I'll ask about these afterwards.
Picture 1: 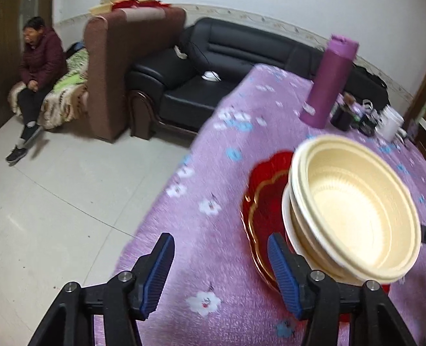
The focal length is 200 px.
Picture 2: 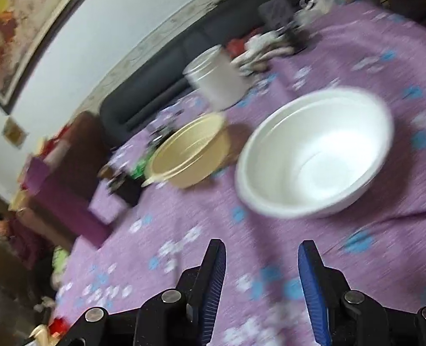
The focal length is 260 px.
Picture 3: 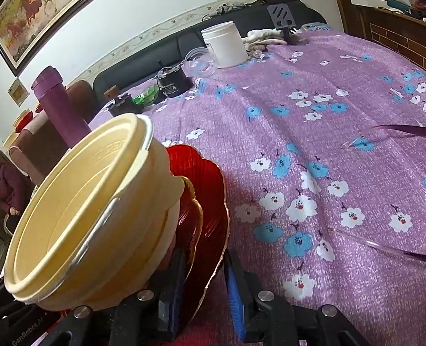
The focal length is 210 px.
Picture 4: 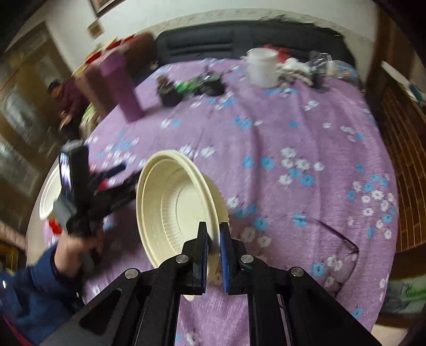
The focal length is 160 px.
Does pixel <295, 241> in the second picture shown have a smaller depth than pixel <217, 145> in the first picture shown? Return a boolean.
true
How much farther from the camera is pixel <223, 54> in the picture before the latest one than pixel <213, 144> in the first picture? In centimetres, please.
16.5 cm
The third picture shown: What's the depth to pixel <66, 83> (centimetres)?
approximately 163.3 cm
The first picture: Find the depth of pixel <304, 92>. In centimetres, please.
approximately 55.4 cm
